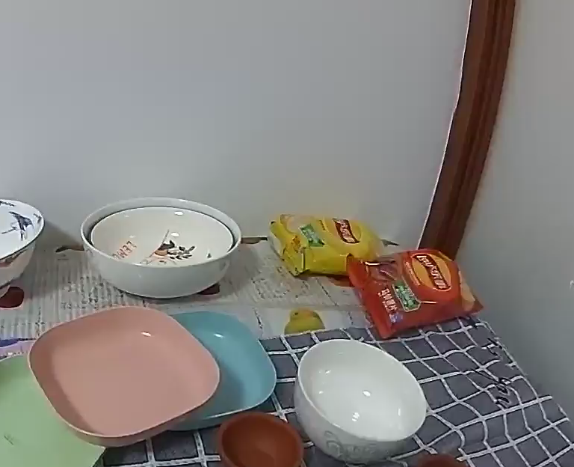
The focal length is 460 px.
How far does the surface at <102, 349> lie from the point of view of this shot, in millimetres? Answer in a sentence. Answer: Along the camera's viewing axis, the surface at <102, 349> is 376 millimetres out.
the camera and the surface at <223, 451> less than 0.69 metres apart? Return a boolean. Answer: true
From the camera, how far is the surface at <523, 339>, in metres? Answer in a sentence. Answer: The depth of the surface at <523, 339> is 0.706 metres.
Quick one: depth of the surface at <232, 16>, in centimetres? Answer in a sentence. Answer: The estimated depth of the surface at <232, 16> from the camera is 58.5 centimetres.
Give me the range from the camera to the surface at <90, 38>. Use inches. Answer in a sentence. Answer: The camera is separated from the surface at <90, 38> by 20.4 inches.
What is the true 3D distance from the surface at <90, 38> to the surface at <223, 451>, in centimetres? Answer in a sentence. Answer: The actual distance between the surface at <90, 38> and the surface at <223, 451> is close to 50.7 centimetres.
